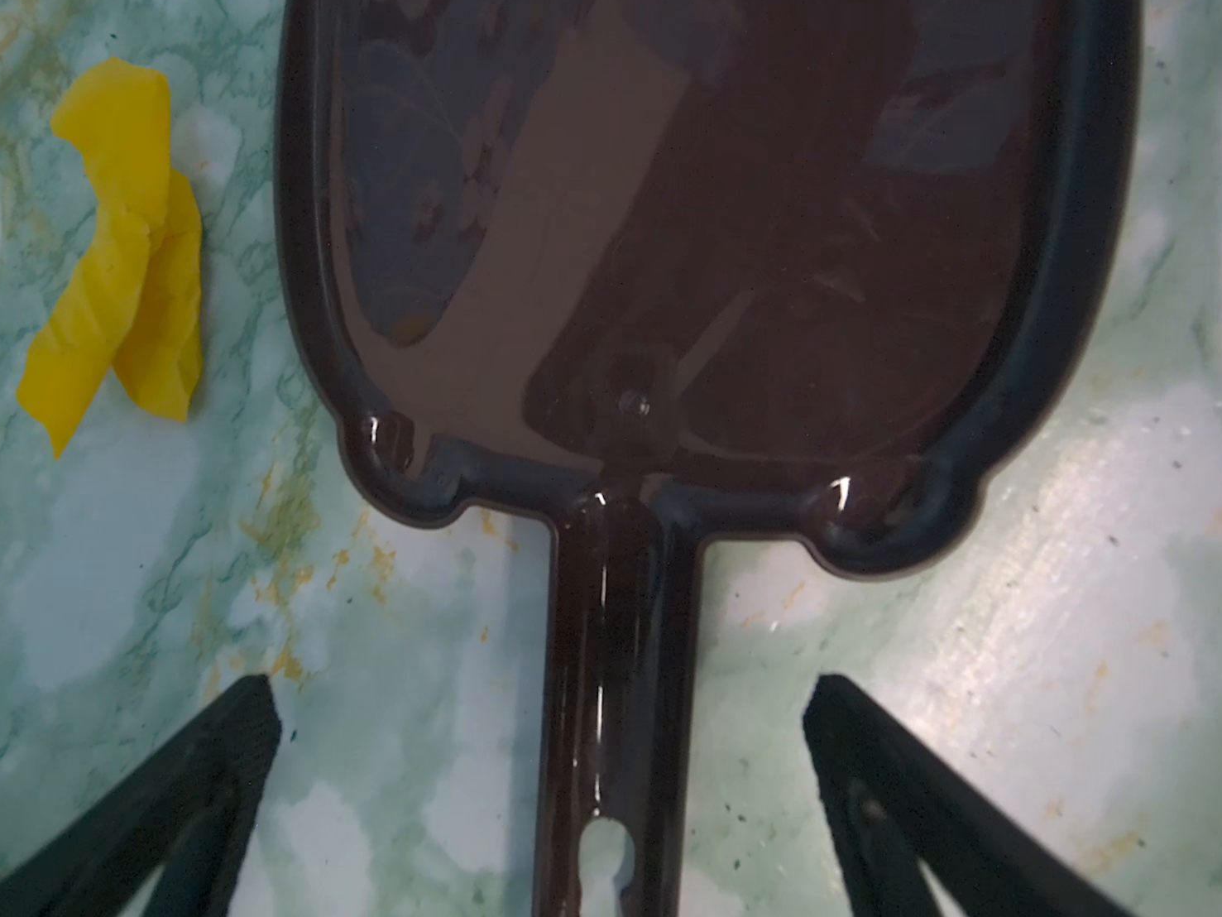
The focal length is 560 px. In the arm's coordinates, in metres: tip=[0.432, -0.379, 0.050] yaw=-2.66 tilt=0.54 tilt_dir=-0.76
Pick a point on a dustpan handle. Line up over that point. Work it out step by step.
Dustpan handle: pixel (621, 609)
Where the gripper would land: (552, 651)
Gap right in the image: about 0.014 m
Gap up in the image: about 0.008 m
Image right, in the arm's axes = (cos(yaw), sin(yaw)) = (cos(-2.66), sin(-2.66)) = (-0.886, -0.463)
Image up, in the arm's axes = (-sin(yaw), cos(yaw)) = (0.463, -0.886)
Move = gap right * image right + gap up * image up = 0.014 * (-0.886, -0.463) + 0.008 * (0.463, -0.886) = (-0.009, -0.014) m
Goal = tip + move = (0.432, -0.379) + (-0.009, -0.014) = (0.423, -0.393) m
Length of the move = sqrt((-0.009)^2 + (-0.014)^2) = 0.017 m
Lined up before the move (within 0.02 m)? 0.017 < 0.02, so yes
